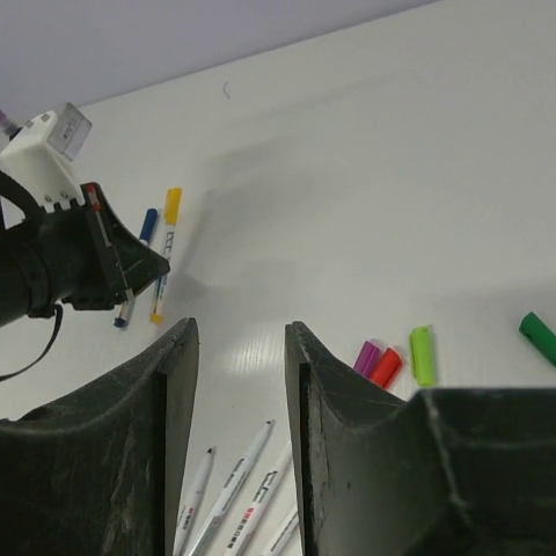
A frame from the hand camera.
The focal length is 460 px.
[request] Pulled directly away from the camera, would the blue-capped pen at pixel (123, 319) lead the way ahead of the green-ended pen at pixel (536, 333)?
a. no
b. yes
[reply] b
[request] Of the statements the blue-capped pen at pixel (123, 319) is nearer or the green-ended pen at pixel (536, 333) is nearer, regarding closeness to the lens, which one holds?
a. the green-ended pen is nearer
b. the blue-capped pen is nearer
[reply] a
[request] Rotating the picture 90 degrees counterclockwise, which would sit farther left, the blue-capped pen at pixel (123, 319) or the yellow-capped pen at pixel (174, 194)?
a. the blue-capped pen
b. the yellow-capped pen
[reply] b
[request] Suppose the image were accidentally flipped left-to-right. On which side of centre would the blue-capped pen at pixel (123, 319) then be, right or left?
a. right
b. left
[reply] a
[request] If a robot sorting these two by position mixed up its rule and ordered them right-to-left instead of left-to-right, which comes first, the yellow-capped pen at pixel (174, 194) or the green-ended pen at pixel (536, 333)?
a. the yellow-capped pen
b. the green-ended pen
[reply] b
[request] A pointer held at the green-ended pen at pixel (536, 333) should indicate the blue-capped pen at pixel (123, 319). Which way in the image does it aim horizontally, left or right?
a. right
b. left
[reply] b
